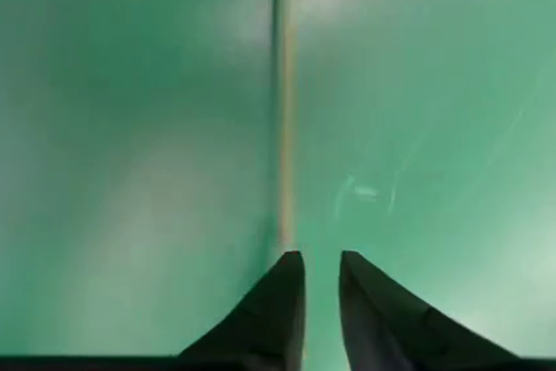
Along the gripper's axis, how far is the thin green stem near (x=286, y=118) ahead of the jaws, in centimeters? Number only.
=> 5.4
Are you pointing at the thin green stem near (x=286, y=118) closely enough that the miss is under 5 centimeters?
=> Yes
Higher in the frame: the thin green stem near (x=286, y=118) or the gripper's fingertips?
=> The thin green stem near (x=286, y=118)
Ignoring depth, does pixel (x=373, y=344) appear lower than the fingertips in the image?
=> Yes
